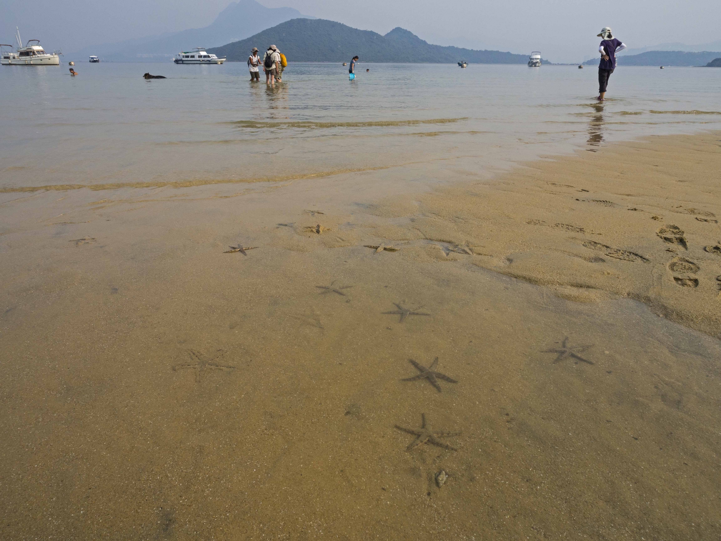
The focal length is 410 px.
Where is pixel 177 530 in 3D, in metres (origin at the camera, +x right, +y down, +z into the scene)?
(-0.63, 0.89, 1.41)

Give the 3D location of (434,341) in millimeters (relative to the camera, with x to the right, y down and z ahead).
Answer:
(425, 404, 2344)

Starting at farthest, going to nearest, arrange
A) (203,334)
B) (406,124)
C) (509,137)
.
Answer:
(406,124), (509,137), (203,334)

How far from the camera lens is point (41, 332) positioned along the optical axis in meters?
2.38

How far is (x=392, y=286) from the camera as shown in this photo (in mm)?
2922

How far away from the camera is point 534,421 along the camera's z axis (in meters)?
1.82

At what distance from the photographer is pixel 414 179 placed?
18.5 feet

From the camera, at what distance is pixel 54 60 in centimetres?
7350

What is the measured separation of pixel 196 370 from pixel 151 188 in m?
4.00

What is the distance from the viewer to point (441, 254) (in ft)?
11.1

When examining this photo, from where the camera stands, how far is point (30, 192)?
5.01m

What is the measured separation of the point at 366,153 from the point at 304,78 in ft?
106

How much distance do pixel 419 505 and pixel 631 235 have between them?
11.1 feet

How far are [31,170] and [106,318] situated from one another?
503cm

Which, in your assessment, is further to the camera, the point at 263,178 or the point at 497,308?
the point at 263,178

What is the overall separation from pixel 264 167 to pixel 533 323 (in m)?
5.05

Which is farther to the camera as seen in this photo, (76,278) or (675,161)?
(675,161)

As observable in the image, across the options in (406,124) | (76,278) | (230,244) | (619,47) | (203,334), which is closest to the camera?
(203,334)

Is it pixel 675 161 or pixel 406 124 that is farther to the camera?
pixel 406 124

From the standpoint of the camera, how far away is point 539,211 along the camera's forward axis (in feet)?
14.3

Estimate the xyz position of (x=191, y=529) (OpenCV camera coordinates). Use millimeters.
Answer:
(-582, 890, 1412)

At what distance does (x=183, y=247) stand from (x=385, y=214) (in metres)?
2.00

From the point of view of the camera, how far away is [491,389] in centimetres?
200
